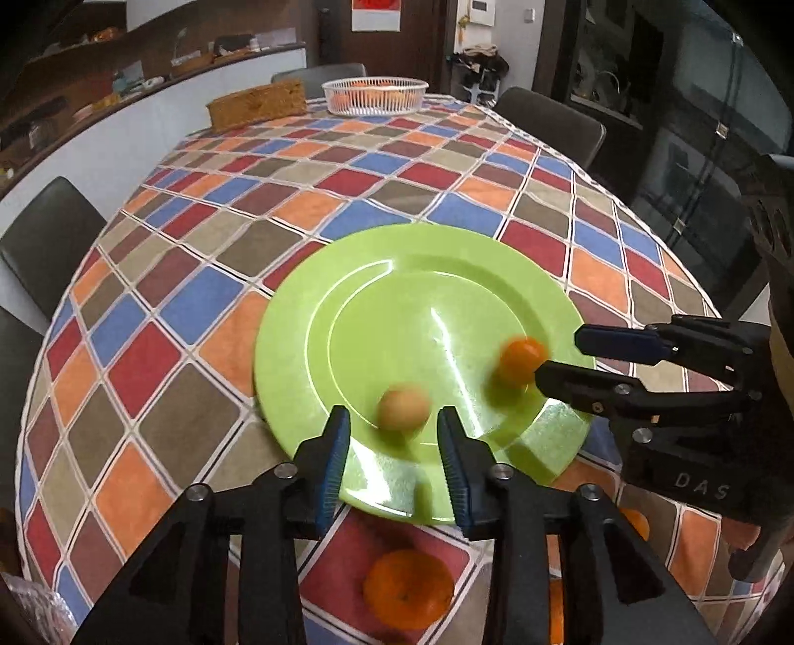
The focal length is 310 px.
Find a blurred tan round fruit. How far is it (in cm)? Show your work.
Pixel: (403, 408)
Opposite edges: (397, 433), (409, 386)
Apparent size = sqrt((409 - 397)^2 + (433 - 386)^2) = 49 px
Physical size: about 2.5 cm
Distance from the camera = focal length * physical size / apparent size = 310 * 2.5 / 49 = 15.8 cm
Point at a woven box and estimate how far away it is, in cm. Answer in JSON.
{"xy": [257, 103], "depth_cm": 52.8}
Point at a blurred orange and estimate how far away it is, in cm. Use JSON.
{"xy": [520, 354], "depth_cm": 16.8}
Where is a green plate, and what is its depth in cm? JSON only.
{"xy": [348, 308], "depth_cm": 20.7}
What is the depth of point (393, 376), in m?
0.180
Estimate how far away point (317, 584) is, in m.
0.113
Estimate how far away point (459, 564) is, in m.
0.121
